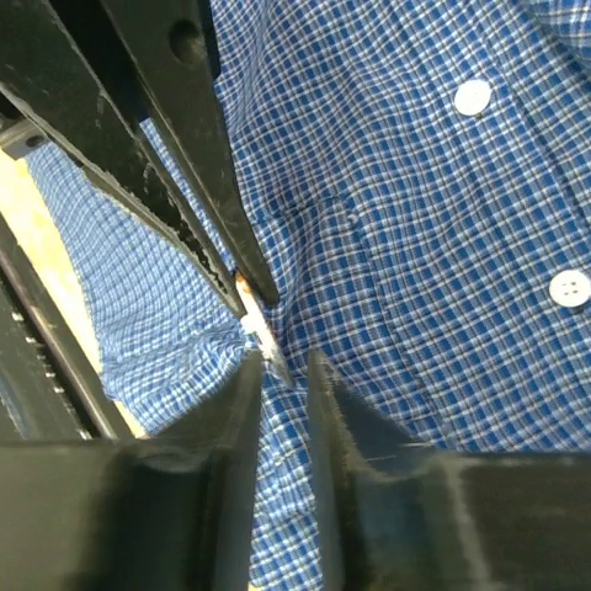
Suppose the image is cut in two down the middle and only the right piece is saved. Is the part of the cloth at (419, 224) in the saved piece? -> Yes
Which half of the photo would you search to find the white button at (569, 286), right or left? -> Right
